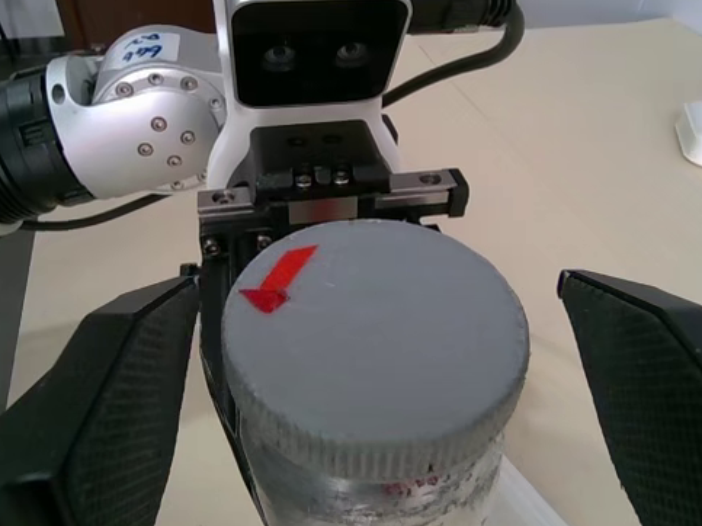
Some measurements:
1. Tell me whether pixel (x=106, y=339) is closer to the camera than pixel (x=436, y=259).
yes
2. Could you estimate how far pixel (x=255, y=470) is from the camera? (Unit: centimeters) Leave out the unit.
9.0
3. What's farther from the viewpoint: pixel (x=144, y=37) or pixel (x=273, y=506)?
pixel (x=144, y=37)
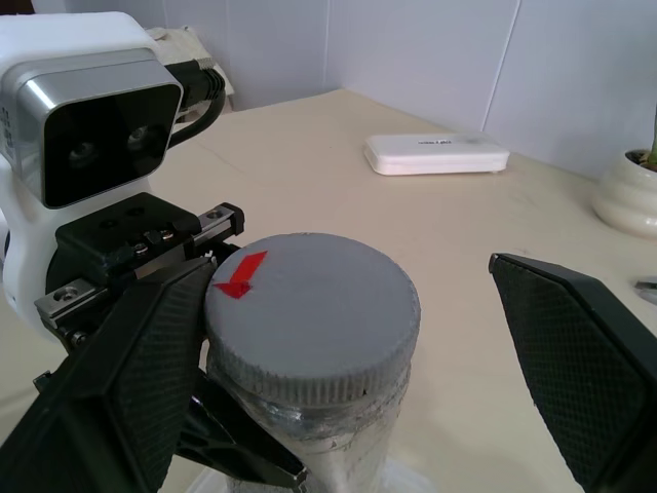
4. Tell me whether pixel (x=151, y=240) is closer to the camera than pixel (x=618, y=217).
yes
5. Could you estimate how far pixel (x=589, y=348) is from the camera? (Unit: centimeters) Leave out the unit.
6.7
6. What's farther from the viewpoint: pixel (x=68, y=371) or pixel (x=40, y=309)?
pixel (x=40, y=309)
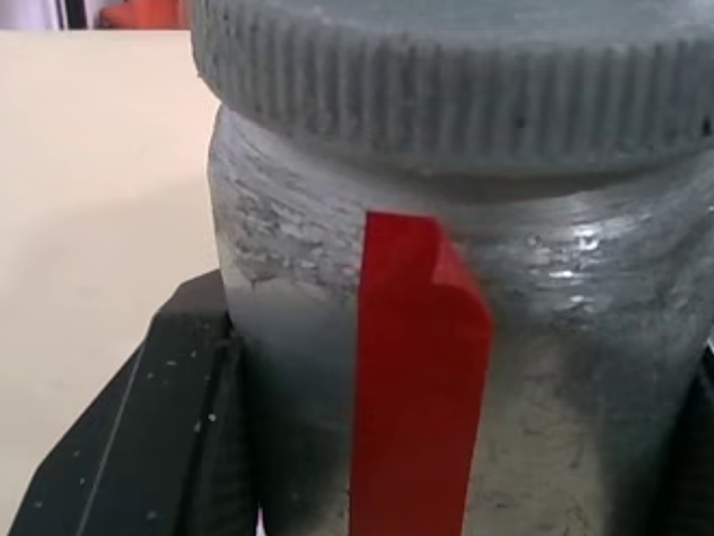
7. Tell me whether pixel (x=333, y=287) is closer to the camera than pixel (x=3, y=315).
yes
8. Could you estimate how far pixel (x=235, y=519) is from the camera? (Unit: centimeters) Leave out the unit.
7.4
